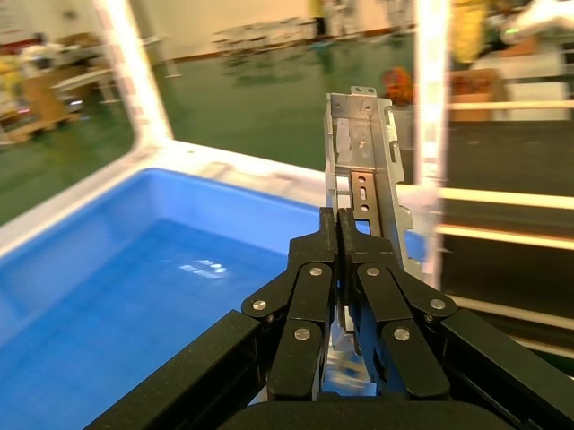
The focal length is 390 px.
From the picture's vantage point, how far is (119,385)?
1.119 ft

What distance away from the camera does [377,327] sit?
95 millimetres

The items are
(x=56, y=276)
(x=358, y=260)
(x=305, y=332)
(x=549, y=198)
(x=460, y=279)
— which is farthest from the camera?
(x=460, y=279)

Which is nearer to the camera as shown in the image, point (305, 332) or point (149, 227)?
point (305, 332)

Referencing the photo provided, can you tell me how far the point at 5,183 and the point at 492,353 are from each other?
3882 millimetres

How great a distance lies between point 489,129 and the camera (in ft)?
4.520

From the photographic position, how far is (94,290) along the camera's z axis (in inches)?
16.99

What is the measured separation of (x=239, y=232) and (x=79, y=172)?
326.2 centimetres

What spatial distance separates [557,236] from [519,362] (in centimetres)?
99.3

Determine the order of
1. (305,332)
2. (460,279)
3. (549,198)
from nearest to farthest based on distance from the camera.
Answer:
(305,332)
(549,198)
(460,279)

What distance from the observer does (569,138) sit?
1.196 meters

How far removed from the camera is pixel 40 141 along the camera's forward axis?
3816 millimetres

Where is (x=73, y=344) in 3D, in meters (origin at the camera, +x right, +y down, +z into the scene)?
(-0.201, 0.123, 0.379)

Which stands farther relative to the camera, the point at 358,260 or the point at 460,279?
the point at 460,279

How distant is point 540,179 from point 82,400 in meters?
1.126

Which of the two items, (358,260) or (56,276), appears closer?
(358,260)

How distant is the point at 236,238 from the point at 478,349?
415 millimetres

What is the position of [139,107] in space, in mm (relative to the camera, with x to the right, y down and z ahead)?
(-233, -171, 638)

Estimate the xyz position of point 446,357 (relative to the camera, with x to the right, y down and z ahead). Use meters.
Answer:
(0.041, 0.037, 0.097)

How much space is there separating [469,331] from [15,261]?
17.00 inches

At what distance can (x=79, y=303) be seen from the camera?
419 mm

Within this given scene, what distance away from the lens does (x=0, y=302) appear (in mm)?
390

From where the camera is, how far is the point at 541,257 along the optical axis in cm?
132.1
